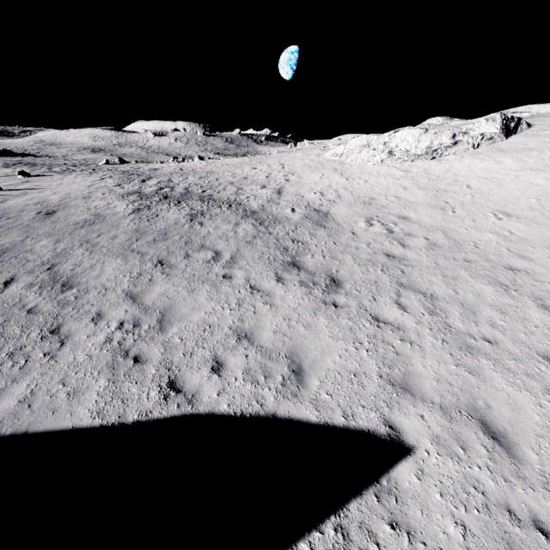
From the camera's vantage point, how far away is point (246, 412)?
5.84 m

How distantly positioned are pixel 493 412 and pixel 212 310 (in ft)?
23.9

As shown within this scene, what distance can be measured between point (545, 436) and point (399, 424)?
2759mm

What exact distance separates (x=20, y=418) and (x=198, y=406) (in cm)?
351

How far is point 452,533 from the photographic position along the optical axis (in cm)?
422

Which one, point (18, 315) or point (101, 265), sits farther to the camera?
point (101, 265)

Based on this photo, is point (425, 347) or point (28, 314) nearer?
point (425, 347)

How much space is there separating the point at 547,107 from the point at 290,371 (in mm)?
37103

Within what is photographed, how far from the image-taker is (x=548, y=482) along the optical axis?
4742 millimetres

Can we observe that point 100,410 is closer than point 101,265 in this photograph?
Yes

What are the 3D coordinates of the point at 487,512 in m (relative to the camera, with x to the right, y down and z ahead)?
(3.42, 3.82, 4.42)

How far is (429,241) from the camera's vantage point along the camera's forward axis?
12.0 m

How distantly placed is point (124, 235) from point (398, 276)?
474 inches

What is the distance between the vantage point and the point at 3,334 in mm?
7344

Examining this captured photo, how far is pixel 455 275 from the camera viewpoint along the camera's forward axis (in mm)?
9922

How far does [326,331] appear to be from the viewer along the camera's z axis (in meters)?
7.85

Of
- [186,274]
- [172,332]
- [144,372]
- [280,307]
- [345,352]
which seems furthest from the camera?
[186,274]

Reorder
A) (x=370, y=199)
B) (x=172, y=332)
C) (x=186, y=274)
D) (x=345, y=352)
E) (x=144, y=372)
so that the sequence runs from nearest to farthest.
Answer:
(x=144, y=372) < (x=345, y=352) < (x=172, y=332) < (x=186, y=274) < (x=370, y=199)

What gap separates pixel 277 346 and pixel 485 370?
200 inches

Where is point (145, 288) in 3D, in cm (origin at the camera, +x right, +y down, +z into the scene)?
(-440, 45, 935)

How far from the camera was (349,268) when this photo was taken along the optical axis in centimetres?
1061

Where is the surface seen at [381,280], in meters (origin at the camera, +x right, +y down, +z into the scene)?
(3.85, 0.20, 9.89)

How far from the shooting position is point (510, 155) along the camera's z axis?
61.2 ft
